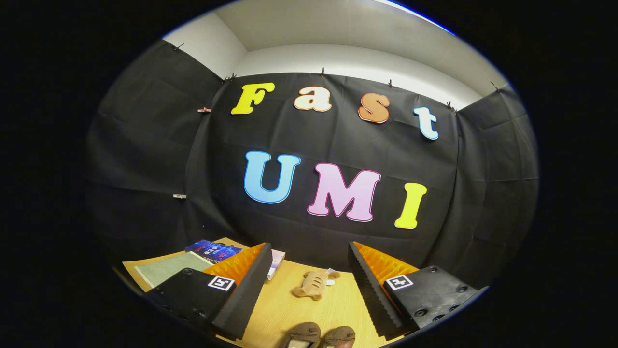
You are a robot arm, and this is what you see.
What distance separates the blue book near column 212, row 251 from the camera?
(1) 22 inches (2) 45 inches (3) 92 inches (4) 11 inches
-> (1)
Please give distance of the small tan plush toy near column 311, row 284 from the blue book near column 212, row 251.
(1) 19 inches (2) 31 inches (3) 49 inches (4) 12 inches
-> (1)
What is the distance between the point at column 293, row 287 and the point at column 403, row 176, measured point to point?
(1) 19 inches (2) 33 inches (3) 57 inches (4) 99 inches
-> (2)
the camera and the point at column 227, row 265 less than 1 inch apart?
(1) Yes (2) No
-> (2)
